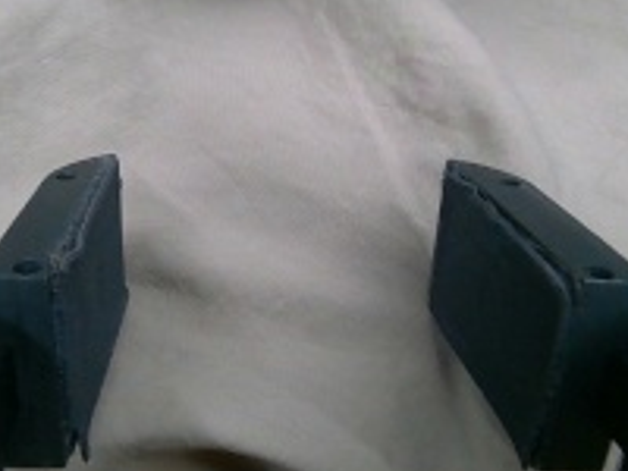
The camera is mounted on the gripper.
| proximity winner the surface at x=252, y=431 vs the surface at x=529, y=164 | The surface at x=252, y=431 |
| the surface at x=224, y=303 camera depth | 11.1 cm |
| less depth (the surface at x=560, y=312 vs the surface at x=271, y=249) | The surface at x=560, y=312 |
